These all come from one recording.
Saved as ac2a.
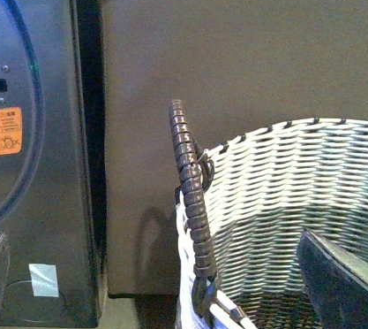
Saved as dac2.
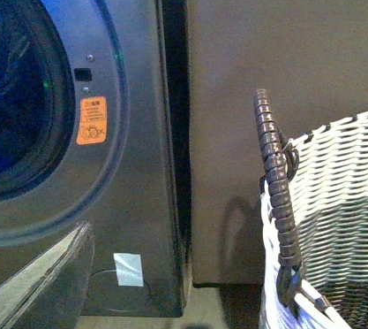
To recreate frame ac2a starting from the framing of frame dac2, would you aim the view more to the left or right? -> right
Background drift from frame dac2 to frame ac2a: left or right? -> left
